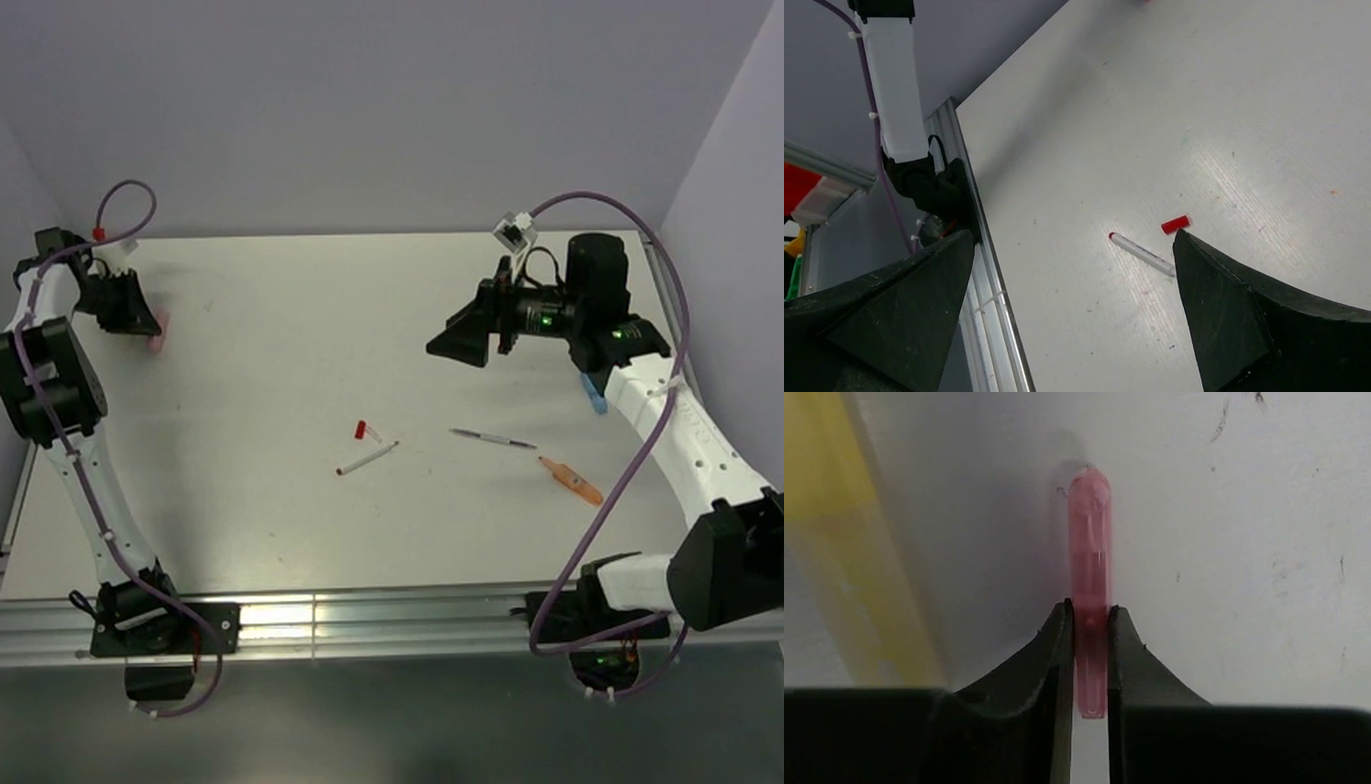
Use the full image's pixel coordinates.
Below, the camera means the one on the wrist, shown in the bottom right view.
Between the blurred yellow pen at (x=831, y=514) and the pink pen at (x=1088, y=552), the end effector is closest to the pink pen.
